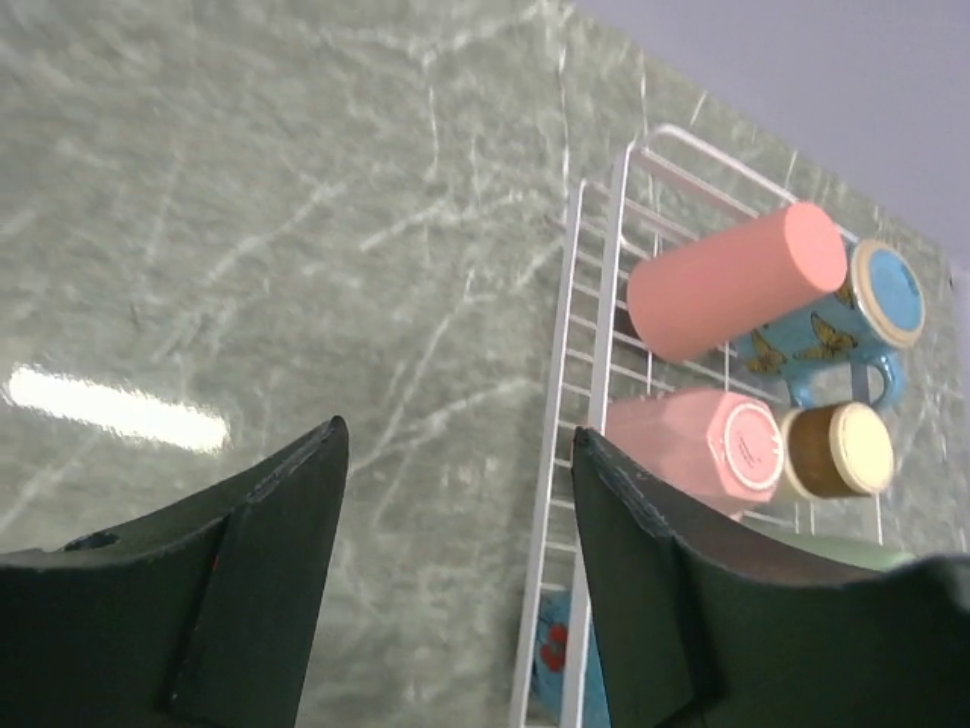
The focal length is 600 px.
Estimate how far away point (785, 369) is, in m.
0.48
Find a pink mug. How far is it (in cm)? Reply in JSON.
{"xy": [708, 440], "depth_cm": 31.1}
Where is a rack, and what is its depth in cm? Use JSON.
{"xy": [644, 208], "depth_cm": 54.8}
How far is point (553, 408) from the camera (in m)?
0.43
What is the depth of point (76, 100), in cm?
34.8
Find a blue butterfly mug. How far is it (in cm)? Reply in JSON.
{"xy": [860, 325], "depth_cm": 41.4}
